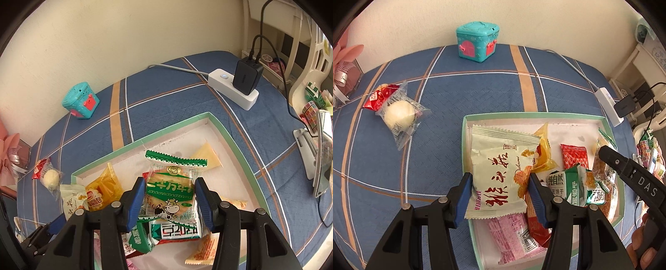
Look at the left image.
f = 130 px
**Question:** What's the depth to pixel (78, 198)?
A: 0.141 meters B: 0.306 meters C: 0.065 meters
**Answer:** A

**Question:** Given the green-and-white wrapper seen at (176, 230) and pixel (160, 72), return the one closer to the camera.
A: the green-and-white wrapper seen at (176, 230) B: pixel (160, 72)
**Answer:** A

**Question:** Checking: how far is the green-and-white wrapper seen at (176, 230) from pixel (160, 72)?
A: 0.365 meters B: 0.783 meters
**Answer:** A

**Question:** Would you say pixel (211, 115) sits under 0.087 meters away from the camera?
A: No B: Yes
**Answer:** A

